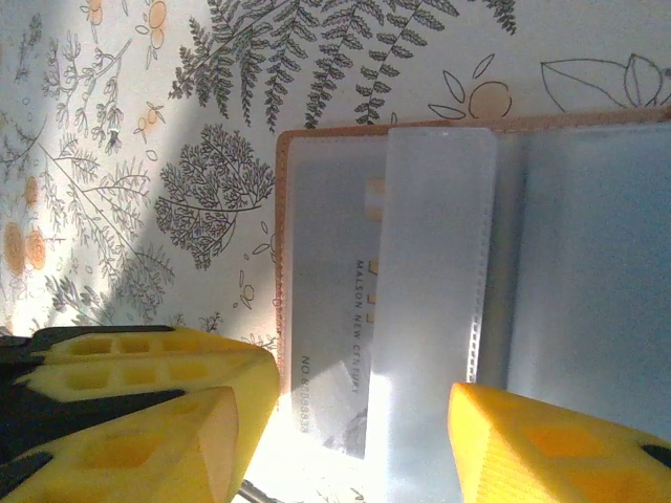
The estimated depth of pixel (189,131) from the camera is 6.8 inches.
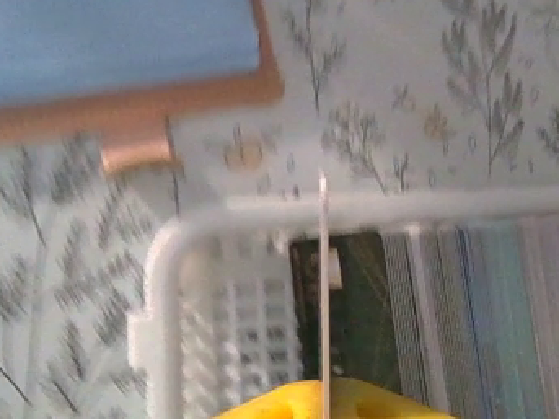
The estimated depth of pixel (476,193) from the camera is 9.5 inches.
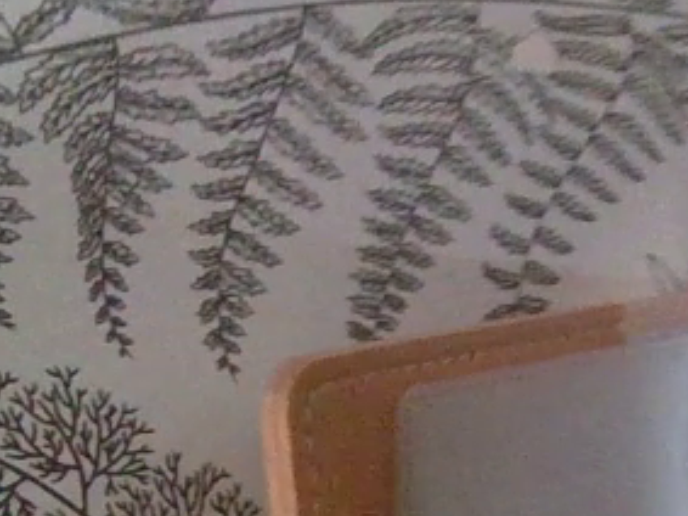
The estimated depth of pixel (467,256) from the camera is 5.0 inches.
